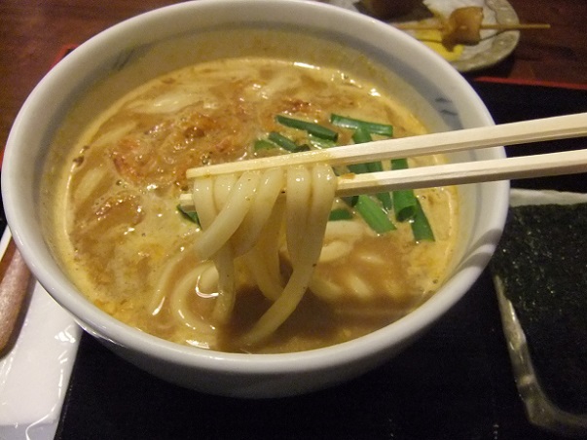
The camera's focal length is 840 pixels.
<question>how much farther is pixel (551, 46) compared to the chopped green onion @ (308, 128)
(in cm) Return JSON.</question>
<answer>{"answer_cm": 14.3}</answer>
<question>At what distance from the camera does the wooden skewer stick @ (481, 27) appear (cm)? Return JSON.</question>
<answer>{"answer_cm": 46.7}</answer>
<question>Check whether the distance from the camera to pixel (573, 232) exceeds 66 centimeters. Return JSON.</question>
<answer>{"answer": false}</answer>
